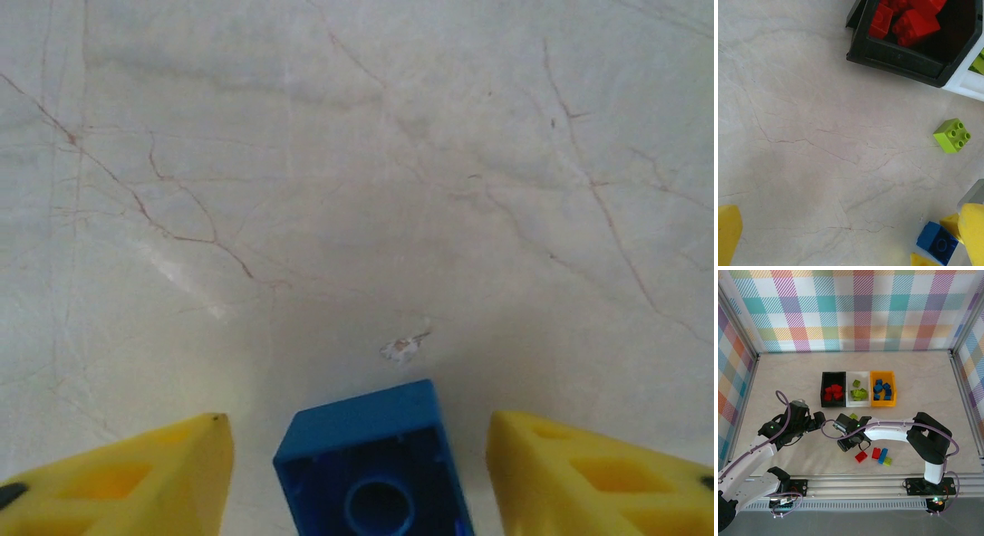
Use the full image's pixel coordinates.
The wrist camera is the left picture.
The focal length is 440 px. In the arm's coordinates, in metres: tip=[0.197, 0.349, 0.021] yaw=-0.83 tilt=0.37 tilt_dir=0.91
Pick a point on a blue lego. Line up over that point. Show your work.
Blue lego: pixel (374, 469)
Spot straight below the gripper: (359, 434)
Offset right in the picture ≈ 0.003 m
Offset up in the picture ≈ -0.001 m
Picture right, in the arm's axes = (cos(yaw), sin(yaw)) = (cos(-0.83), sin(-0.83)) = (0.675, -0.738)
Picture up, in the arm's axes = (-sin(yaw), cos(yaw)) = (0.738, 0.675)
Move = offset right * picture right + offset up * picture up = 0.003 * (0.675, -0.738) + (-0.001) * (0.738, 0.675) = (0.001, -0.003) m
Target = tip + move = (0.197, 0.349) + (0.001, -0.003) = (0.198, 0.346) m
Distance to move = sqrt(0.001^2 + (-0.003)^2) = 0.003 m
Lined up already (within 0.02 m)? 0.003 < 0.02, so yes
